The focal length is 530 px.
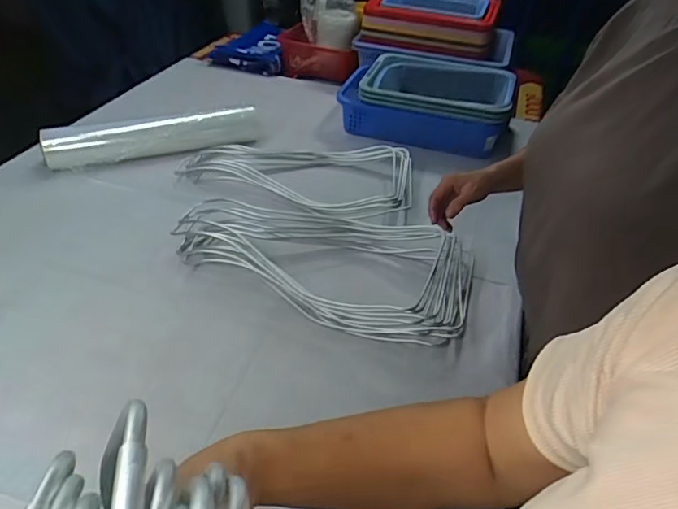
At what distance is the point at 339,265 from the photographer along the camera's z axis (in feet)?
3.482

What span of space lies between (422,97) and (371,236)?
0.612m

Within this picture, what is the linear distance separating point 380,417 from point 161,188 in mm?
991

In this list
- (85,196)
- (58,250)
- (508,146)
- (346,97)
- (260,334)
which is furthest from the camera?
(508,146)

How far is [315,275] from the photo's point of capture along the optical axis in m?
1.036

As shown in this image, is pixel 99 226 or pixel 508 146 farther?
pixel 508 146

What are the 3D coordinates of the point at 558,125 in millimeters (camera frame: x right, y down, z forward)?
(333, -196, 802)

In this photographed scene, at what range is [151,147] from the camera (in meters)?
1.324

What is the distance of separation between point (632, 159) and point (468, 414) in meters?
0.431

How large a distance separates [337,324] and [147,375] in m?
0.314

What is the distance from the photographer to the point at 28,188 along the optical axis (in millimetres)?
1174

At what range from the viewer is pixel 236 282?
96.1 centimetres

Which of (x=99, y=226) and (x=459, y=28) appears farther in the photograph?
(x=459, y=28)

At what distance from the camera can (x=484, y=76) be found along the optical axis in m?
1.657

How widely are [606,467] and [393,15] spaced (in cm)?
180.9

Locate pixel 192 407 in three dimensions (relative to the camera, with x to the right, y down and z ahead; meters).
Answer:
(-0.220, 0.230, 0.791)

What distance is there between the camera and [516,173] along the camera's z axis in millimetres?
917

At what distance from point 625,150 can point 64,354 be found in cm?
86.4

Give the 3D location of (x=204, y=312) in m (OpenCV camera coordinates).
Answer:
(-0.234, 0.101, 0.918)

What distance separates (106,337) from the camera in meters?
0.875

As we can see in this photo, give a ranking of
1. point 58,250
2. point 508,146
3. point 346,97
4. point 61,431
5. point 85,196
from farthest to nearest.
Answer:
1. point 508,146
2. point 346,97
3. point 85,196
4. point 58,250
5. point 61,431

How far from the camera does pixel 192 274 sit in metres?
0.967

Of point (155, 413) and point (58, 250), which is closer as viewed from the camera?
point (155, 413)
